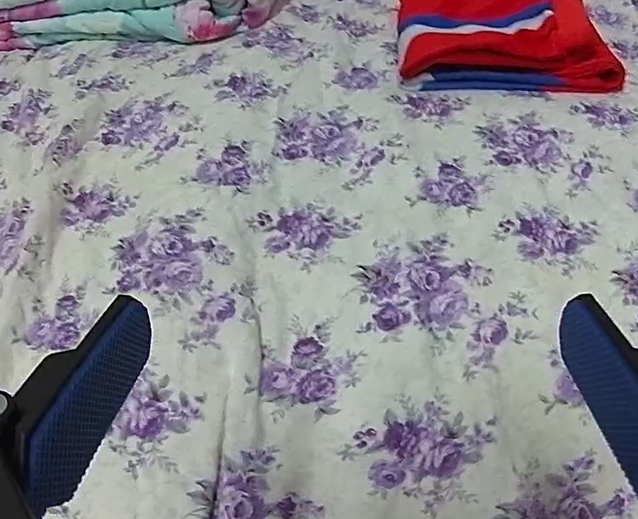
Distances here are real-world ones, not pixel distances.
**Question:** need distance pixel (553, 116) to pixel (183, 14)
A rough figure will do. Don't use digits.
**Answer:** fifteen inches

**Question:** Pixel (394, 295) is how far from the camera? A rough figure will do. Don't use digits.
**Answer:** eleven inches

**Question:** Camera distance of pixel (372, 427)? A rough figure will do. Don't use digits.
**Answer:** nine inches

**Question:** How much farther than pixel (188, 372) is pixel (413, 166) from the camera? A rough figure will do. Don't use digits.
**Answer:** four inches

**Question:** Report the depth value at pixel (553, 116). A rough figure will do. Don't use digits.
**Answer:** fifteen inches

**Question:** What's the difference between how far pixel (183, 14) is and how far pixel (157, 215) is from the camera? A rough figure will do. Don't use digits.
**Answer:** six inches

